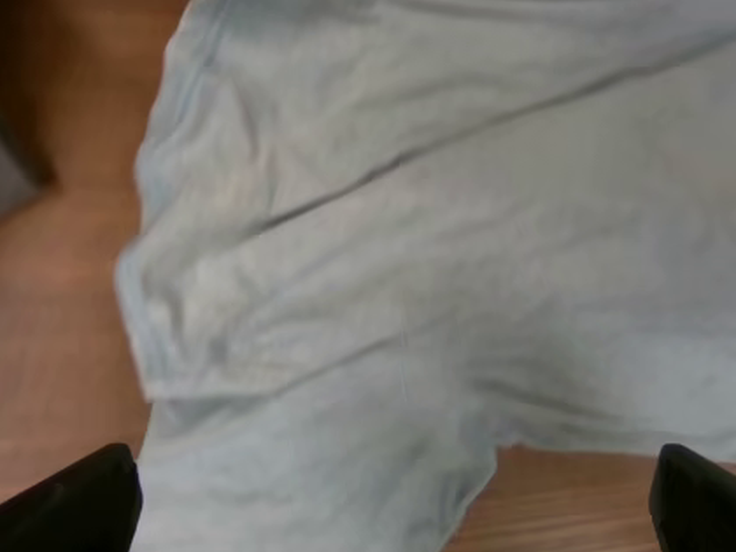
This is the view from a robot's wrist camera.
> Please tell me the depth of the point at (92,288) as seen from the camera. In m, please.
0.279 m
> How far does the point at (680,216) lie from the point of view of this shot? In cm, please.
37.5 cm
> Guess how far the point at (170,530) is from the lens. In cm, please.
28.2 cm
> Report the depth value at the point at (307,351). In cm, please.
30.4 cm
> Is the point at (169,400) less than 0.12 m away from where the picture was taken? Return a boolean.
False
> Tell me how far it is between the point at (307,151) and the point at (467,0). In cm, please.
14.0 cm
